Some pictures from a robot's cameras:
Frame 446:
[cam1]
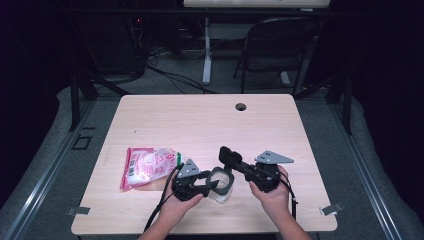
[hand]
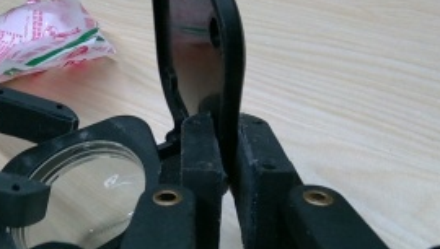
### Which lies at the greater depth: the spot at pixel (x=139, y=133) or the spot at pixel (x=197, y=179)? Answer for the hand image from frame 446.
spot at pixel (x=139, y=133)

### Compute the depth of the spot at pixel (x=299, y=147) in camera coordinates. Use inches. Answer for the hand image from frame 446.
9.5

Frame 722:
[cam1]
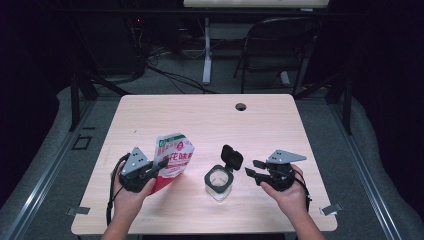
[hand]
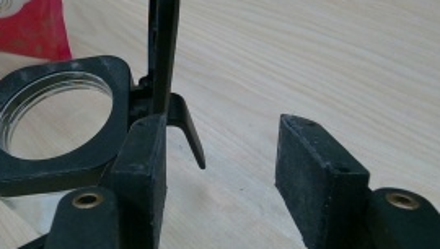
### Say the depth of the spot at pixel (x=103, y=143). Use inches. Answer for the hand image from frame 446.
6.3

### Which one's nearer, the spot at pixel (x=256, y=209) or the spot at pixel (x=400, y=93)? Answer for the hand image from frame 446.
spot at pixel (x=256, y=209)

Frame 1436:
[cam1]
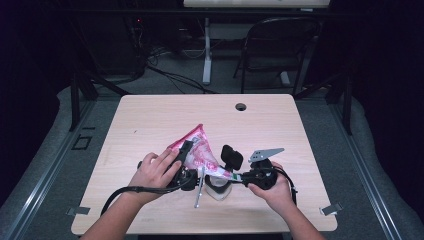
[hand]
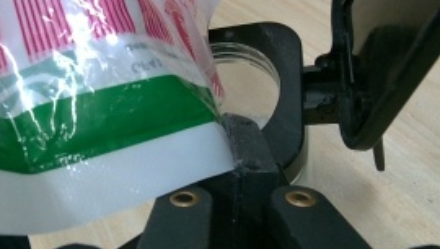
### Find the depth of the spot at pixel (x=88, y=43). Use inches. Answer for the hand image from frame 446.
10.8

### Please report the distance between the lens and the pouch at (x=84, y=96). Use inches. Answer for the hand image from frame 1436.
2.9

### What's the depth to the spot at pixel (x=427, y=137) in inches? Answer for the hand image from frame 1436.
7.6

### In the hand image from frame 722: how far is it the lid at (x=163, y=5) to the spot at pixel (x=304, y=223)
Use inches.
2.6

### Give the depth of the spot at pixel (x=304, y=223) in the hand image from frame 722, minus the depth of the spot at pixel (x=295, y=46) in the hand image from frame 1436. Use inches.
-2.1

